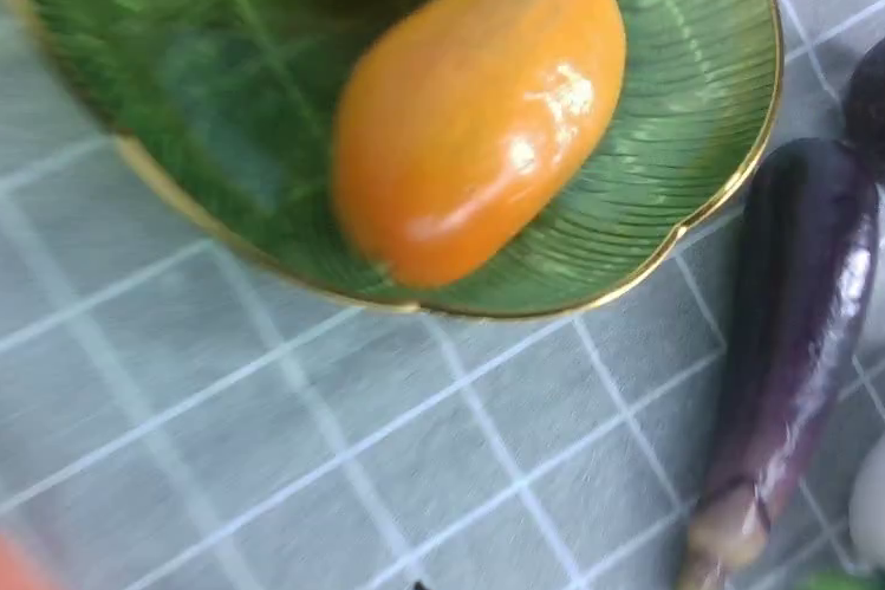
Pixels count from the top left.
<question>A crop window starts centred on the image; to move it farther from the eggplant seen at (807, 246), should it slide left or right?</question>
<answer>left</answer>
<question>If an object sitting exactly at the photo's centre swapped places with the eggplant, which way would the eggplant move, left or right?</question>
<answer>left</answer>
